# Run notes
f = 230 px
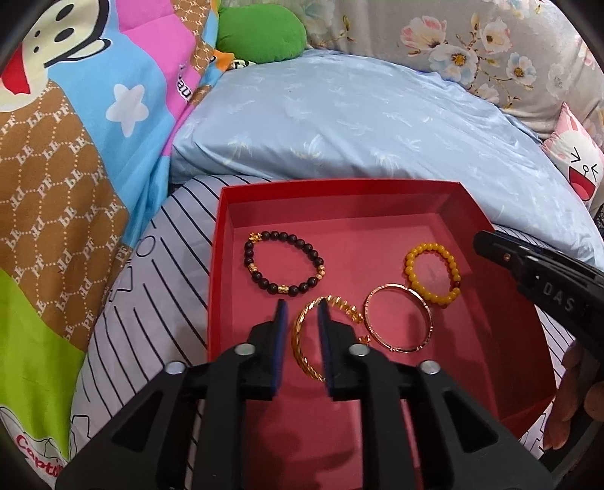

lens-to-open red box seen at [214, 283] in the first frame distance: 0.13m
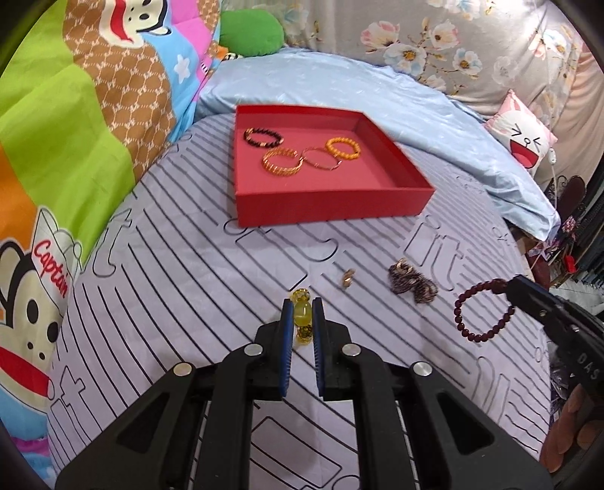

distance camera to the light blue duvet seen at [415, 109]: 0.55m
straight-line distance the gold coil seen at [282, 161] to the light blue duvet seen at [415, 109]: 0.52m
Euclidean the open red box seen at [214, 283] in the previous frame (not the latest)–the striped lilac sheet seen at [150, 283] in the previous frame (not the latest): 0.09m
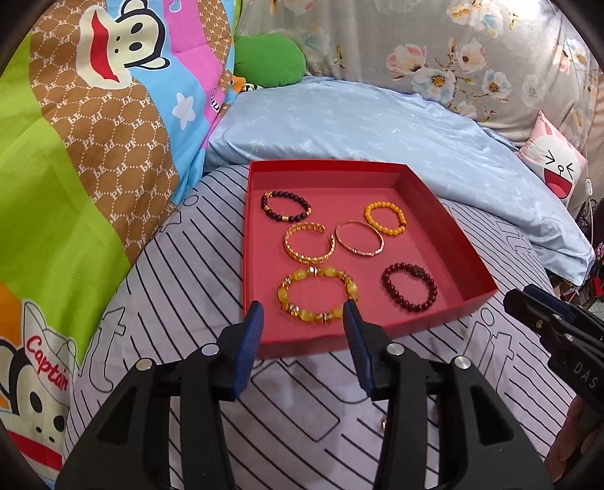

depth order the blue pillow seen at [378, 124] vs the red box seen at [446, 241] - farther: The blue pillow
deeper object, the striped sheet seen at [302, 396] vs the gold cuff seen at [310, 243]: The gold cuff
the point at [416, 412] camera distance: 0.05m
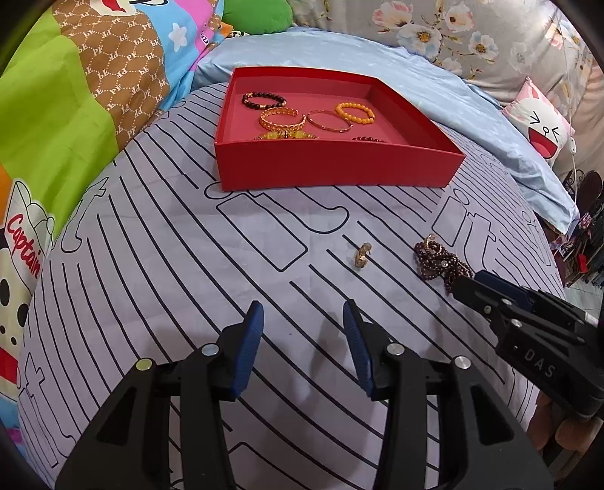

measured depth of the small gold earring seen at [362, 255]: 0.16m
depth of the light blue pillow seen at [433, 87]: 0.45m
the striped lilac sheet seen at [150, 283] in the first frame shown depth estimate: 0.17m
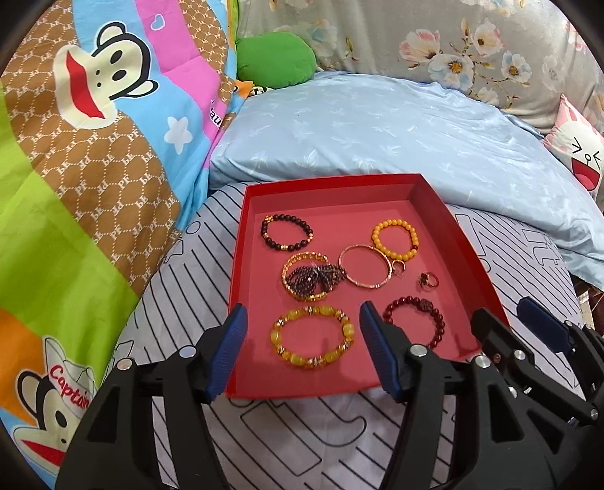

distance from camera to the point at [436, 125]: 0.45m
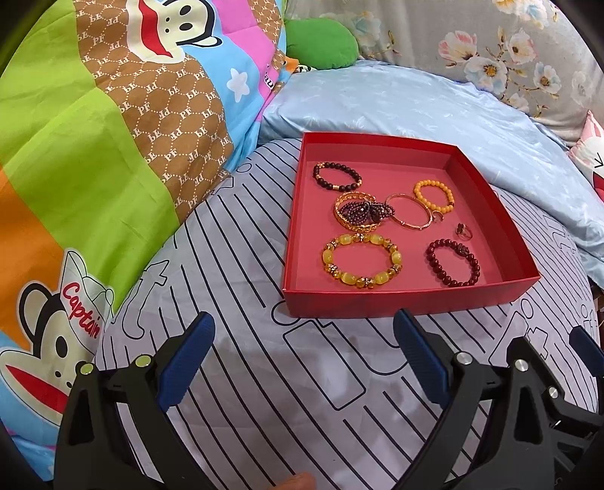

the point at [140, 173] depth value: 0.22m
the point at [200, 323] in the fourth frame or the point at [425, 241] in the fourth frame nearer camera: The point at [200, 323] in the fourth frame
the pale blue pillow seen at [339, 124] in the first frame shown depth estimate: 0.27m
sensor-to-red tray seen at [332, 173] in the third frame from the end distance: 0.19m
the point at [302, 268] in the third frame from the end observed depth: 0.16m
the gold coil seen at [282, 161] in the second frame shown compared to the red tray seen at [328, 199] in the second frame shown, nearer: The red tray
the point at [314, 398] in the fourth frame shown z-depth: 0.11m
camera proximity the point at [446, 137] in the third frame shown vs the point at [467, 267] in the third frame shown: The point at [467, 267] in the third frame shown
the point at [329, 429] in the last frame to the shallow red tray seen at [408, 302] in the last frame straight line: 0.11m
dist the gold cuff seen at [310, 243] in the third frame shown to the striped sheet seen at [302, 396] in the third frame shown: 0.16m
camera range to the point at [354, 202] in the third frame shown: 0.32m
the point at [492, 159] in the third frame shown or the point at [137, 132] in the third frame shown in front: The point at [137, 132] in the third frame shown
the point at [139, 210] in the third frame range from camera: 0.23m
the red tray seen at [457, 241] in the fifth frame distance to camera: 0.22m
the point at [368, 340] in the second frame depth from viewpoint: 0.19m
